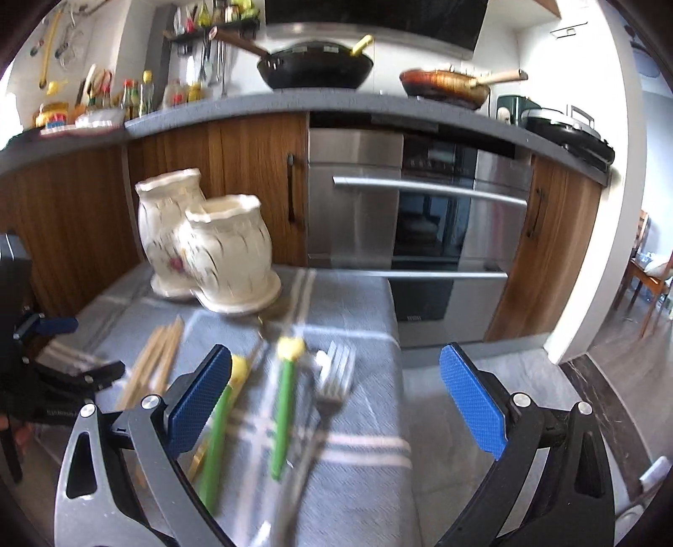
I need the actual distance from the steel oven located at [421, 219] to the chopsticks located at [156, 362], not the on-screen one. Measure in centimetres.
about 57.3 cm

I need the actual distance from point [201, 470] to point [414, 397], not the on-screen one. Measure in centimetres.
about 74.8 cm

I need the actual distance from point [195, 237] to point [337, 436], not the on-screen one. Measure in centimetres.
about 21.0 cm

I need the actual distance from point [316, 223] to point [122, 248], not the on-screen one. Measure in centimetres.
about 50.2 cm

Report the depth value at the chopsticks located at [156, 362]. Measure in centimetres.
about 19.9 cm

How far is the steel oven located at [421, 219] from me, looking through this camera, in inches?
about 22.5 in

